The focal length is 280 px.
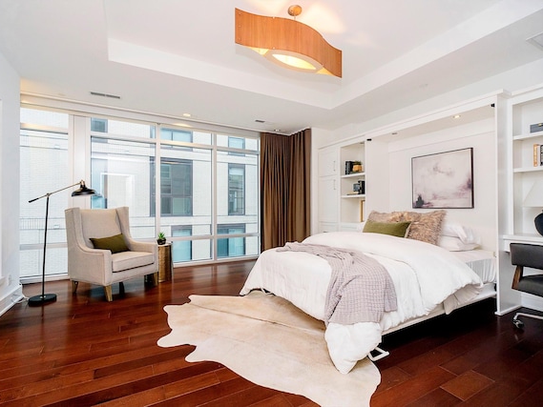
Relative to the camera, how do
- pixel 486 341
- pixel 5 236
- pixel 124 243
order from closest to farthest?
pixel 486 341 → pixel 5 236 → pixel 124 243

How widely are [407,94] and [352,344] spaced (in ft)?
10.8

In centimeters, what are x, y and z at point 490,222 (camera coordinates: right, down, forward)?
(251, 22, 328)

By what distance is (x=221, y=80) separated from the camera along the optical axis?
343cm

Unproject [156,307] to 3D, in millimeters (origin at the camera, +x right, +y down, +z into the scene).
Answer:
(-1181, 1072, 2892)

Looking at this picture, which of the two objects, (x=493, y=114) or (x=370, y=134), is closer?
(x=493, y=114)

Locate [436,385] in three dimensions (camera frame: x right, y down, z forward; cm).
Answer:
(96, 106, 166)

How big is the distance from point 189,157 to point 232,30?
266 cm

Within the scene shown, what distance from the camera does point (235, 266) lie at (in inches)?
192

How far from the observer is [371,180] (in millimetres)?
4319

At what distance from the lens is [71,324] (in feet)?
8.08

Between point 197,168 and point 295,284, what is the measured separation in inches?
133

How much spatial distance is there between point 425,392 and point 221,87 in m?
3.45

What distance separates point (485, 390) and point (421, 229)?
1852 mm

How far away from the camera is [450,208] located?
3642 mm

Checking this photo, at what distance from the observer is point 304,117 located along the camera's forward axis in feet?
15.3

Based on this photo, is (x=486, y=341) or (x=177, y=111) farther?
(x=177, y=111)

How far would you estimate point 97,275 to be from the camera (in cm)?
305

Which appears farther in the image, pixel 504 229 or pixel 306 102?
pixel 306 102

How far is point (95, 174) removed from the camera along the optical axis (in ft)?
13.9

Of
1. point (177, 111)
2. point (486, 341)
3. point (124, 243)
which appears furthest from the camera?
point (177, 111)

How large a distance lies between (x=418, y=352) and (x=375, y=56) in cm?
295

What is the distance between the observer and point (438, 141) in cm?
380
